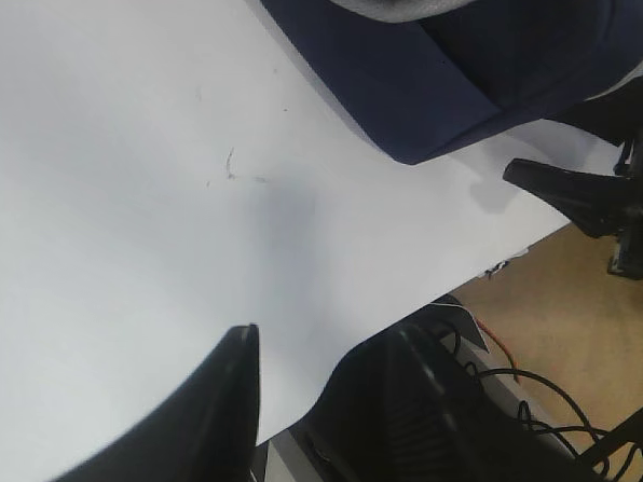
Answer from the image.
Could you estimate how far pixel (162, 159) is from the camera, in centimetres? approx. 34.1 centimetres
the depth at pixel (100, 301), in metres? approx. 0.336 metres
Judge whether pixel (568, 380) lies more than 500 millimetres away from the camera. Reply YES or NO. YES
